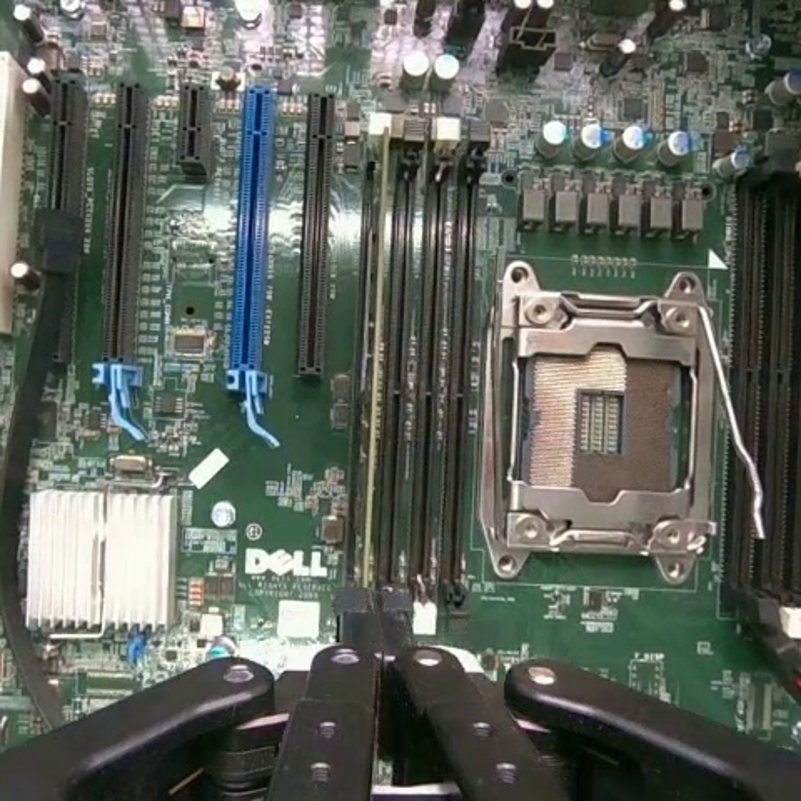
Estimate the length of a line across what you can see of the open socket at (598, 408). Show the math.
Real span ≈ 8.3 cm
Edge pixels: (596, 553), (601, 296)
Apparent span = sqrt((601 - 596)^2 + (553 - 296)^2) = 257 px
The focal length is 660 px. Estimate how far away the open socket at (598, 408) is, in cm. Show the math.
Depth = focal length * real span / apparent span = 660 * 8.3 / 257 = 21.3 cm
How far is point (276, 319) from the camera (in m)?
0.21
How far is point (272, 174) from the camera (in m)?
0.21
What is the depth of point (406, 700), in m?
0.10
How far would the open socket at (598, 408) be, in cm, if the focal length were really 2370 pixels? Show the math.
Depth = focal length * real span / apparent span = 2370 * 8.3 / 257 = 76.5 cm
